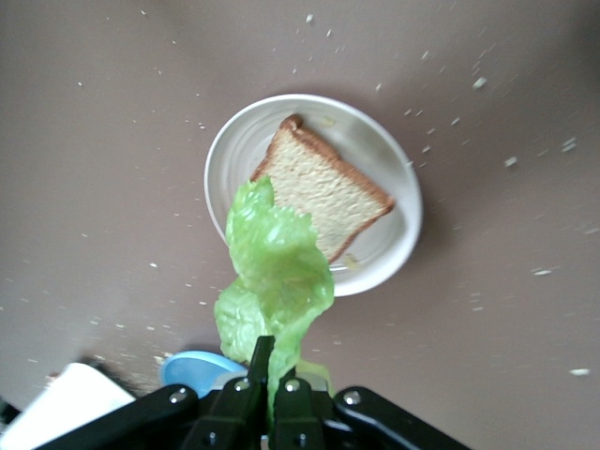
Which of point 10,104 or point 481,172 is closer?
point 481,172

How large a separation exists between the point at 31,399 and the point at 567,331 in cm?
114.2

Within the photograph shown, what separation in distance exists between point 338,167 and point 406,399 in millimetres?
323

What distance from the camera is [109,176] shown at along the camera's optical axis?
415mm

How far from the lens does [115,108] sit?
0.36 metres

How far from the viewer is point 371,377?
1.473 feet

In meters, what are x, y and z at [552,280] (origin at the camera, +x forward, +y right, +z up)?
(0.309, 0.215, -0.047)

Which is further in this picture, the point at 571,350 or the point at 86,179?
the point at 86,179

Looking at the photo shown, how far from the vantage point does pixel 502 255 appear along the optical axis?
12.29 inches

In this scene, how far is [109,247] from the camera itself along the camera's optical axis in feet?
1.58

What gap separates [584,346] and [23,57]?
24.18 inches

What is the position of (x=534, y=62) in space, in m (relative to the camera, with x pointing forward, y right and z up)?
(0.236, 0.153, 0.108)

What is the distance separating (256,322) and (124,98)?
0.997 ft

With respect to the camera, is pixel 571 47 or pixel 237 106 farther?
pixel 237 106

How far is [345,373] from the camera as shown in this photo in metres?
0.46

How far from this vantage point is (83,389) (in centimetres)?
63.6

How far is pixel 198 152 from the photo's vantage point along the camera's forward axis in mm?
358

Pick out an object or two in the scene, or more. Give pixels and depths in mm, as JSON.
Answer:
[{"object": "bread", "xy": [323, 191], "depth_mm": 309}, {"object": "leaf", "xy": [271, 280], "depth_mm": 145}]
